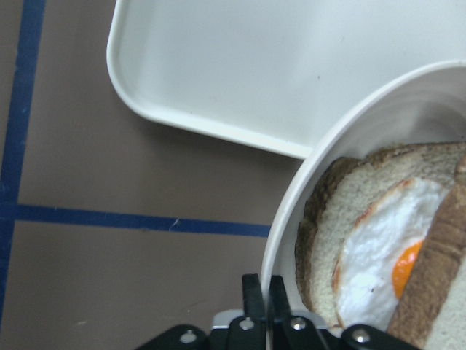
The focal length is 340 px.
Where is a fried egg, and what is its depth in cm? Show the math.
Pixel: (376, 262)
Edge pixels: (347, 236), (413, 265)
Size in the image = √((413 - 347)² + (265 - 236)²) = 72 px
Actual size ≈ 3.4 cm
Distance from the camera = focal length · actual size / size in the image = 340 · 3.4 / 72 = 16.1 cm
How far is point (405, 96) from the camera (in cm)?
15.8
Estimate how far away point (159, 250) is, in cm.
23.7
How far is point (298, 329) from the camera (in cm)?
11.0
